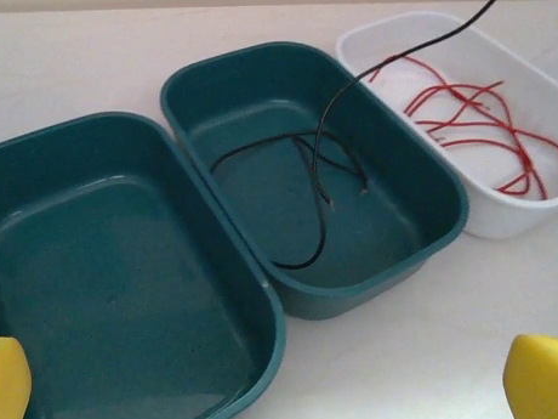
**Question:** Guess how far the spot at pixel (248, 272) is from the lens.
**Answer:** 29.5 centimetres

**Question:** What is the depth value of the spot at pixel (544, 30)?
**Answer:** 61.1 centimetres

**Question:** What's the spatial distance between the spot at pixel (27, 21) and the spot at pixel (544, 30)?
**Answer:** 64.0 centimetres

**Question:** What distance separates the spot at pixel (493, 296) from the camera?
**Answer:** 36.7 centimetres

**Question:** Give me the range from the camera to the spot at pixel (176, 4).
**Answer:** 58.2 centimetres

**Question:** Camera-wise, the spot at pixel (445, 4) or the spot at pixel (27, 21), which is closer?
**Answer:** the spot at pixel (27, 21)

